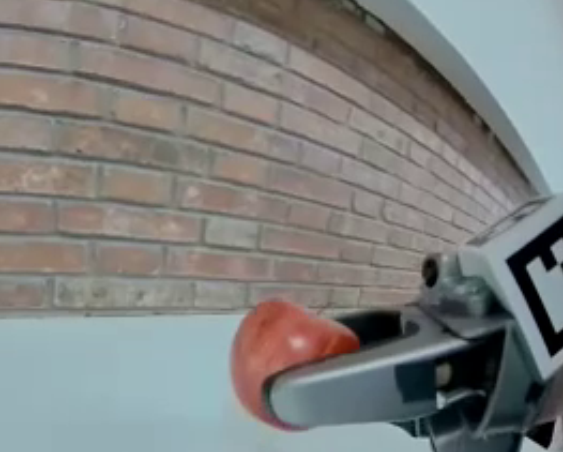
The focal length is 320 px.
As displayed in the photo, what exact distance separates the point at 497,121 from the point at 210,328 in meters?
1.15

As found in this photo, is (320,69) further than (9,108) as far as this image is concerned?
Yes

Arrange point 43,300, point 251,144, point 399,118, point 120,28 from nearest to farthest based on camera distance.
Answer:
1. point 43,300
2. point 120,28
3. point 251,144
4. point 399,118

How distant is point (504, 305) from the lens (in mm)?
132

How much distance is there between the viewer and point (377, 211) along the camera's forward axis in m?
0.86

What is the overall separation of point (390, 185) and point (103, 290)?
733 millimetres

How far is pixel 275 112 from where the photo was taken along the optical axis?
2.058ft

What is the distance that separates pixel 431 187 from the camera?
1008 mm

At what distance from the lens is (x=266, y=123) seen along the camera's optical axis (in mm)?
618

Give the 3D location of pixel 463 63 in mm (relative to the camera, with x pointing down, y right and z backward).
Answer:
(-423, 459, -790)

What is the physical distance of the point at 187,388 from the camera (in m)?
0.34

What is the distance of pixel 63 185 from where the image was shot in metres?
0.42

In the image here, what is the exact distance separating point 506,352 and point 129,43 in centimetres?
56.8

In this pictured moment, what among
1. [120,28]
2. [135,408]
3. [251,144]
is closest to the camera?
[135,408]

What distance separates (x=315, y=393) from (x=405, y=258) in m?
0.93

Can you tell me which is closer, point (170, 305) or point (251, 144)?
point (170, 305)

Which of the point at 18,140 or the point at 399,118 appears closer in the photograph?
the point at 18,140

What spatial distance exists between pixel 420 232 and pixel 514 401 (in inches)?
37.17

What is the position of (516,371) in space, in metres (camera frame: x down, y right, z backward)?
(0.058, 0.110, -0.125)

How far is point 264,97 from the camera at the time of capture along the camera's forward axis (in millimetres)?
609

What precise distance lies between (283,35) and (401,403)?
0.66 m

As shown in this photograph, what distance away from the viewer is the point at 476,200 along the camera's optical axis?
1.24m

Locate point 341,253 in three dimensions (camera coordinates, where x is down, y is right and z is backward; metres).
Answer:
(0.064, 0.145, -0.794)
